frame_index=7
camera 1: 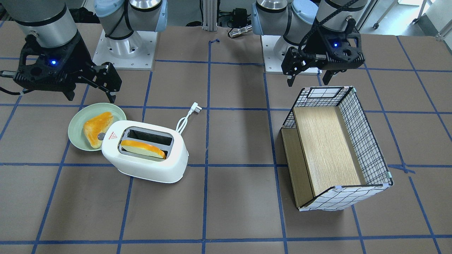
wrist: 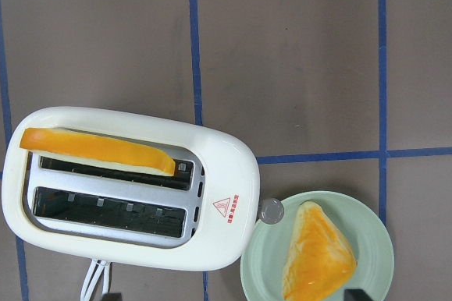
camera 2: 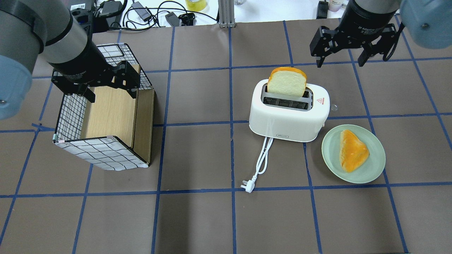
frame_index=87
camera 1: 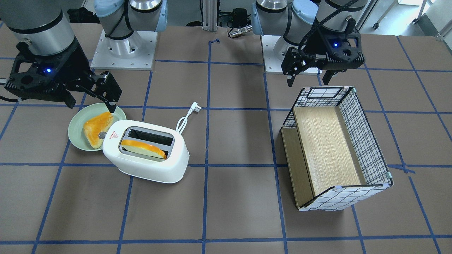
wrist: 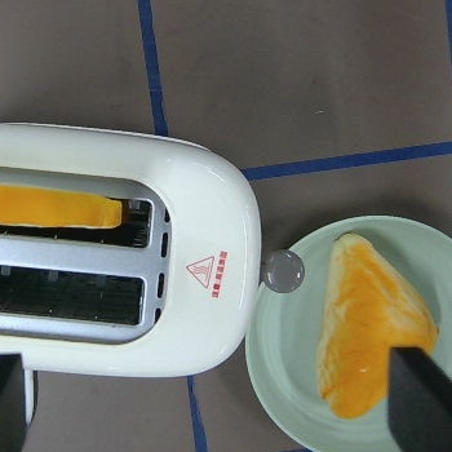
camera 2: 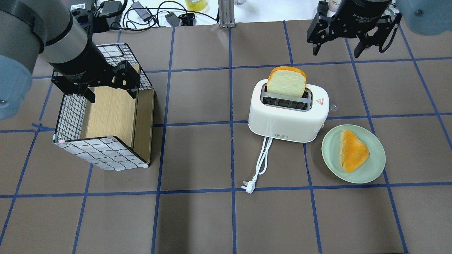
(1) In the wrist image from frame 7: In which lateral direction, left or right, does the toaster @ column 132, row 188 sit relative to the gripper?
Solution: left
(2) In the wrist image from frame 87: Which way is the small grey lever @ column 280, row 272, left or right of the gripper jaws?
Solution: right
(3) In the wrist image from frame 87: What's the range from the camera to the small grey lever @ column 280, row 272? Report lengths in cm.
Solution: 33.6
